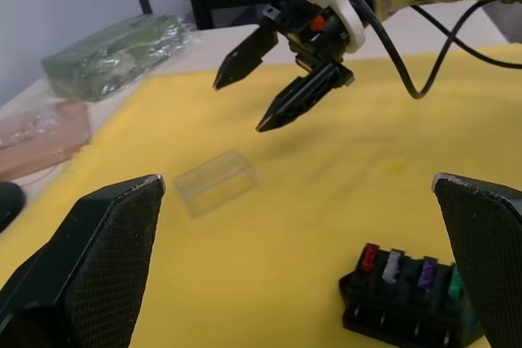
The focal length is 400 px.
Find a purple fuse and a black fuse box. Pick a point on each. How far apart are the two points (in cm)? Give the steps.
Purple fuse: at (426, 280), depth ~ 21.3 cm
Black fuse box: at (407, 302), depth ~ 20.9 cm
Offset across the image ~ 1.5 cm
Depth offset = 21.3 - 20.9 = 0.4 cm
Straight-line distance = sqrt(offset across the image**2 + depth offset**2) = sqrt(1.5**2 + 0.4**2) = 1.6 cm
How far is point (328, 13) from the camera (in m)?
0.304
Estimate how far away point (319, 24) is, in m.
0.307
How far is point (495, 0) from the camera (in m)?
0.315
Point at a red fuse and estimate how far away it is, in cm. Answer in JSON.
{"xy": [371, 250], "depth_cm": 23.6}
